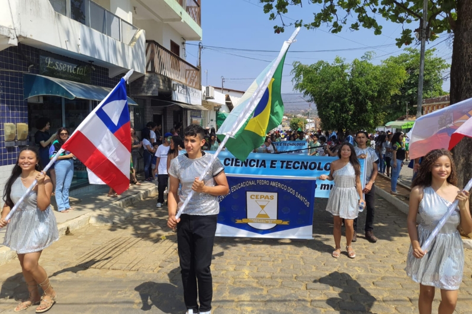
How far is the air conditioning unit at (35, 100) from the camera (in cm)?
793.8
